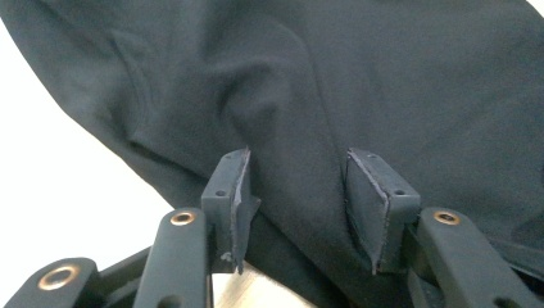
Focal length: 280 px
Need the farther of point <440, 77> and point <380, 231> from the camera.

Point <440, 77>.

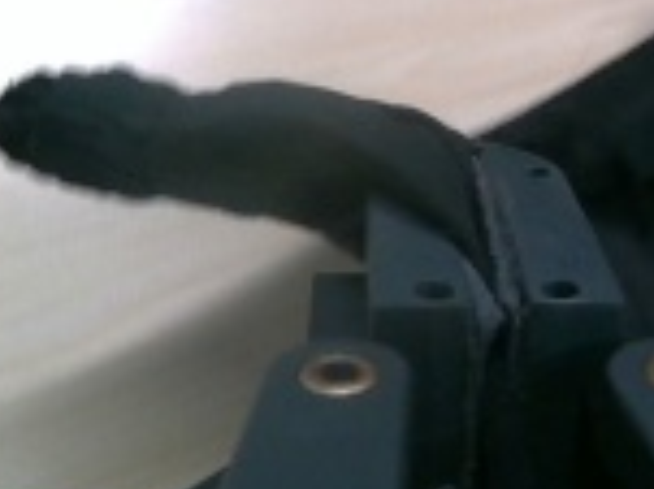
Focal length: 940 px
Need the farther of point <530, 434> and point <110, 348> from the camera.

Point <110, 348>.

